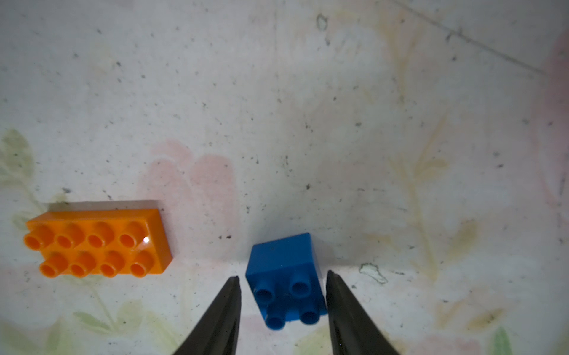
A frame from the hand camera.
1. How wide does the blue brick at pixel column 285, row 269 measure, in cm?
2.9 centimeters
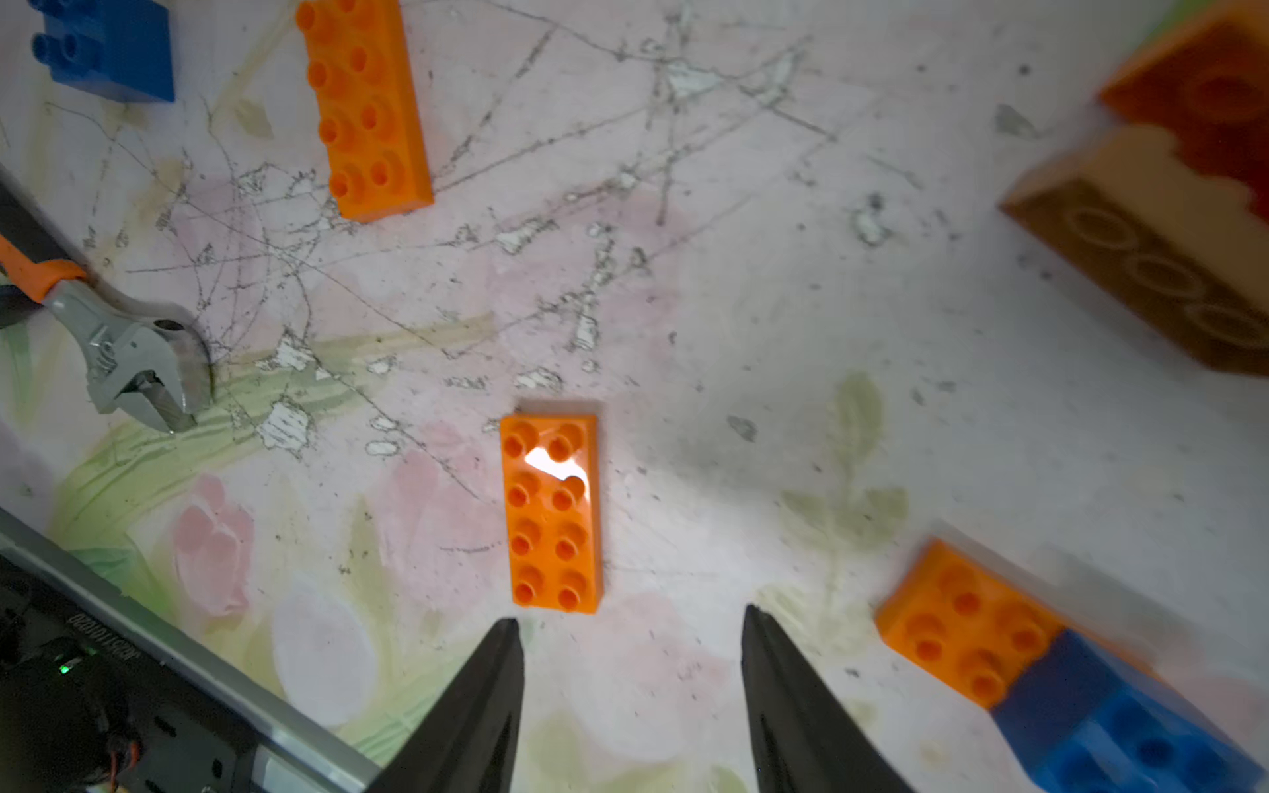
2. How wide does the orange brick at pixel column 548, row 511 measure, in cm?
3.3 centimeters
